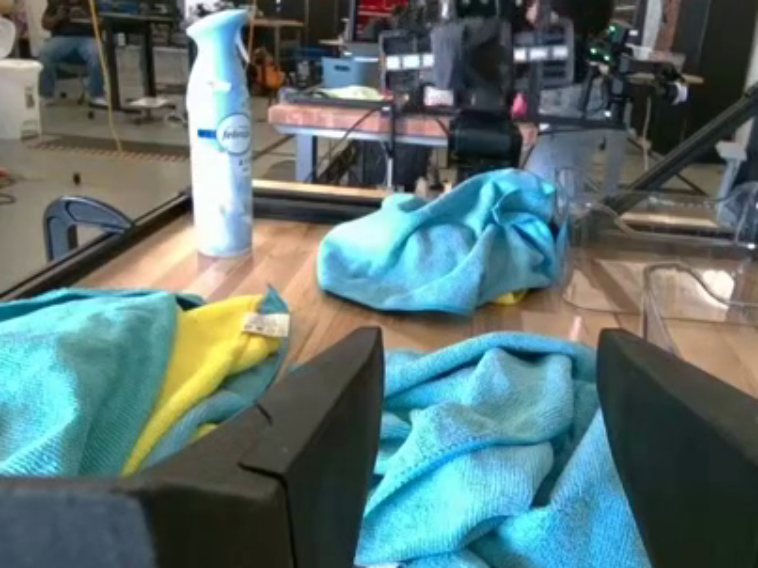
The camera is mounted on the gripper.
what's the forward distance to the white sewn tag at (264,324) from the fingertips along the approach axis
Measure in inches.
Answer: 11.5 inches or so.
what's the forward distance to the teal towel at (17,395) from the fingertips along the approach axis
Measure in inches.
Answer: 5.5 inches or so.
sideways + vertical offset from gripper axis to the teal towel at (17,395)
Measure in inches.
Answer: Roughly 8.1 inches left and 4.0 inches down.
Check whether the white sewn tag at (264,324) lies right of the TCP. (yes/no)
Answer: No
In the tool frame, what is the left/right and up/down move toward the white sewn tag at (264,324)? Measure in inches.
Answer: It's 5.4 inches left and 5.5 inches down.
